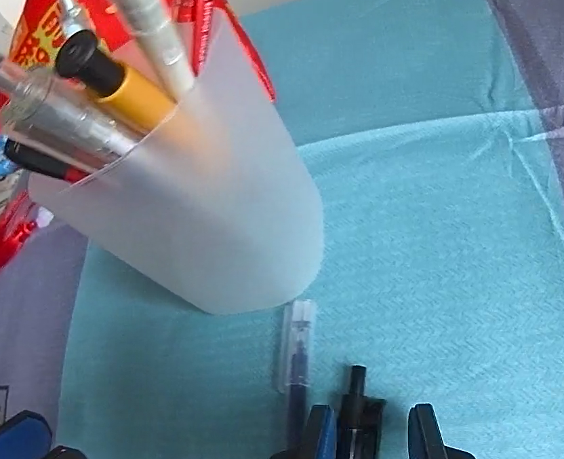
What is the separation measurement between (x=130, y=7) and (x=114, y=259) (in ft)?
0.584

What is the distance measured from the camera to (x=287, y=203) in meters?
0.137

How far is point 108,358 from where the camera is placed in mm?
188

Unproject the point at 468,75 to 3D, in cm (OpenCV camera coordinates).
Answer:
(8.8, -8.1, 18.7)

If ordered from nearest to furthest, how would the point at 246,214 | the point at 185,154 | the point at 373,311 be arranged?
the point at 185,154 < the point at 246,214 < the point at 373,311

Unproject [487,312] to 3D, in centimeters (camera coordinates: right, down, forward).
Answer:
(6.9, 2.7, 12.6)

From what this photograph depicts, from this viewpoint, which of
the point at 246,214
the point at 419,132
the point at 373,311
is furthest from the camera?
the point at 419,132

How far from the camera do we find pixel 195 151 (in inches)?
3.90

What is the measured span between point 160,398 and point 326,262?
9.1cm

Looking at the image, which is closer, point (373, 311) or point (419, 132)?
point (373, 311)

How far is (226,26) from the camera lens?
10.8 cm

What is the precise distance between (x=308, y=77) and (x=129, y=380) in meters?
0.184

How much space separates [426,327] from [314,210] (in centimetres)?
6.1

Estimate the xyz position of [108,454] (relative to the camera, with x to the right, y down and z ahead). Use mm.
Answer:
(-85, 96, 161)

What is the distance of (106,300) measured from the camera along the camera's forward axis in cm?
20.8

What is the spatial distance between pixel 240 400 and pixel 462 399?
81 millimetres

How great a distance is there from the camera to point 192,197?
0.350 ft

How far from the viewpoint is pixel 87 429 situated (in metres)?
0.173

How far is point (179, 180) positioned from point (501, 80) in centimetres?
16.2

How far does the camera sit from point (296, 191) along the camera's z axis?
14.3cm

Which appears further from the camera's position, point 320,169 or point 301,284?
point 320,169

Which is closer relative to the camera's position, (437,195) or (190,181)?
(190,181)

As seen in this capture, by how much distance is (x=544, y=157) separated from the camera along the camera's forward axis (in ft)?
0.479
